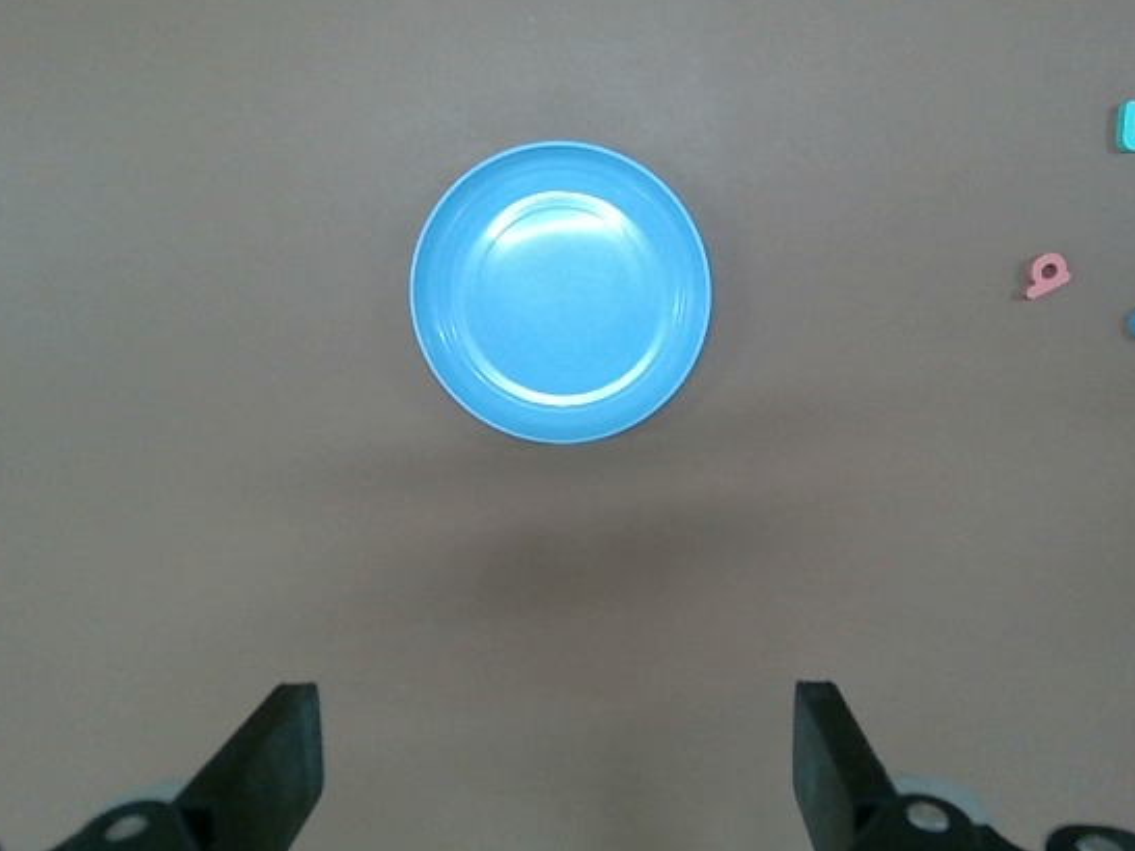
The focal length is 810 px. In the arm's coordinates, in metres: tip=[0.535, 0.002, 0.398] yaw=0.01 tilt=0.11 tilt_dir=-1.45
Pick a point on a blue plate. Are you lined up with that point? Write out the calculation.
Blue plate: pixel (561, 293)
Going straight down, the gripper lands at: (588, 372)
Gap right in the picture ≈ -0.017 m
Gap up in the picture ≈ 0.054 m
Picture right, in the arm's axes = (cos(yaw), sin(yaw)) = (cos(0.01), sin(0.01)) = (1.000, 0.010)
Picture up, in the arm's axes = (-sin(yaw), cos(yaw)) = (-0.010, 1.000)
Move = gap right * picture right + gap up * picture up = -0.017 * (1.000, 0.010) + 0.054 * (-0.010, 1.000) = (-0.018, 0.054) m
Goal = tip + move = (0.535, 0.002) + (-0.018, 0.054) = (0.517, 0.056) m
Length of the move = sqrt((-0.018)^2 + 0.054^2) = 0.057 m
Lined up (within 0.02 m)? 0.057 >= 0.02, so no
